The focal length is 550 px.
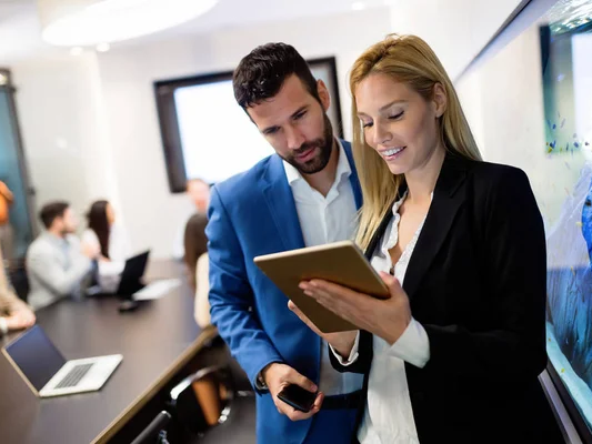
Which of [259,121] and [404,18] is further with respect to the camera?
[404,18]

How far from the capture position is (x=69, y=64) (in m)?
7.09

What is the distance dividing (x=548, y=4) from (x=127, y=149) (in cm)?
574

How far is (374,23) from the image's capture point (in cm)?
582

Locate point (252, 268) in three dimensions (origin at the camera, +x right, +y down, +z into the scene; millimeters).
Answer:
(-115, 122, 1462)

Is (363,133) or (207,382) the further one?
(207,382)

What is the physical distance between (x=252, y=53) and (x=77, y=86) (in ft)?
21.1

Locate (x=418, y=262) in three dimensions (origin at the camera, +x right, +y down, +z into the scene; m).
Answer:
(0.22, 0.07, 0.99)

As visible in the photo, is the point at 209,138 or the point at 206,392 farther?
the point at 209,138

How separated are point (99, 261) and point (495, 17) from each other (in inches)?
161

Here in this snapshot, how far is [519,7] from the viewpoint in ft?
3.79

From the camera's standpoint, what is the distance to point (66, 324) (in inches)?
133

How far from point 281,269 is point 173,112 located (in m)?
5.57

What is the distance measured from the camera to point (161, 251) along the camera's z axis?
642 cm

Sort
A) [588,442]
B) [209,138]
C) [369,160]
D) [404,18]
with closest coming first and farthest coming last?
1. [588,442]
2. [369,160]
3. [404,18]
4. [209,138]

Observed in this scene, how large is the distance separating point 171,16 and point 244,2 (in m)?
2.43

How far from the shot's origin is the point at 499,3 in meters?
1.40

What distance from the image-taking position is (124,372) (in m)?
2.50

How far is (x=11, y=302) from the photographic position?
379 cm

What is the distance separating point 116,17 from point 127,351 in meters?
1.60

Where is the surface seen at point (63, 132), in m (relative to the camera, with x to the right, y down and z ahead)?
(-3.00, -1.16, 7.18)

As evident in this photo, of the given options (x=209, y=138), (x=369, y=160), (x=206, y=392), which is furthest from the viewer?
(x=209, y=138)

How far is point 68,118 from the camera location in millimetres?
7183
